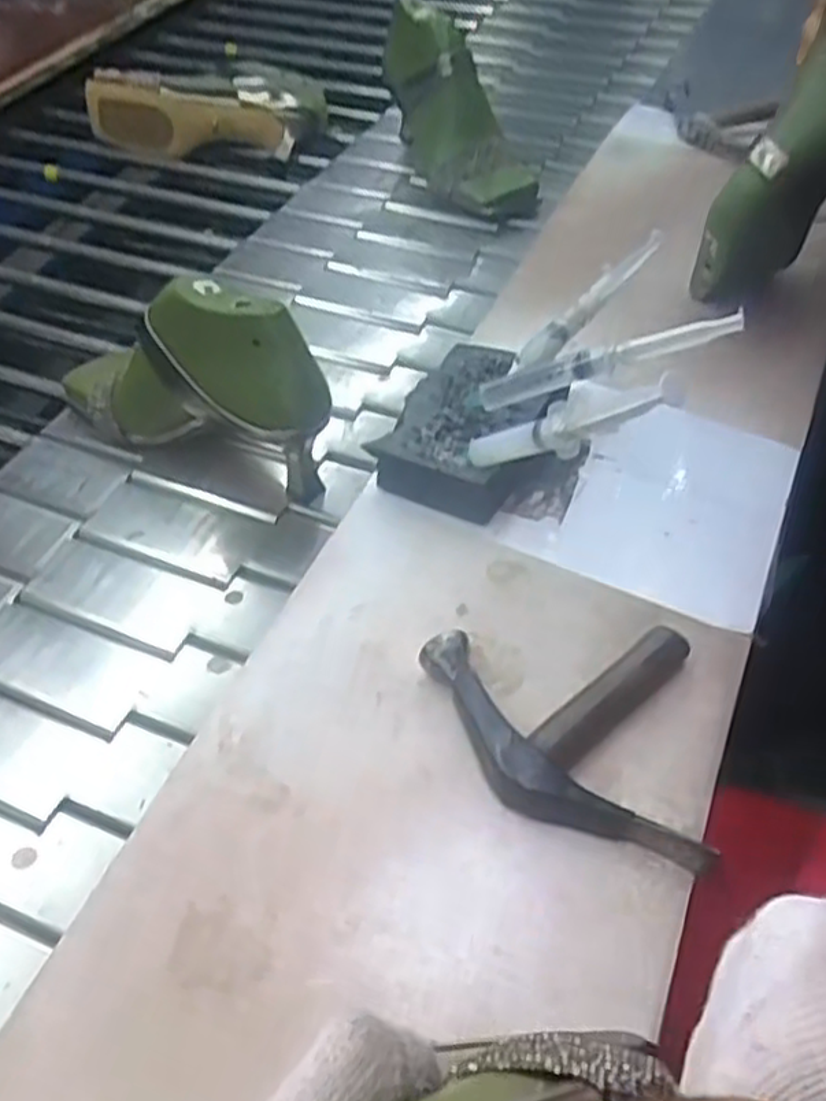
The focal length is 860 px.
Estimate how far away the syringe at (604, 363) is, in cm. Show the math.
Edges: (469, 402), (744, 317)
Actual size ~ 17.0 cm
Apparent size = sqrt((744 - 469)**2 + (402 - 317)**2) = 288 px
Distance = focal length * actual size / apparent size = 860 * 17.0 / 288 = 50.8 cm
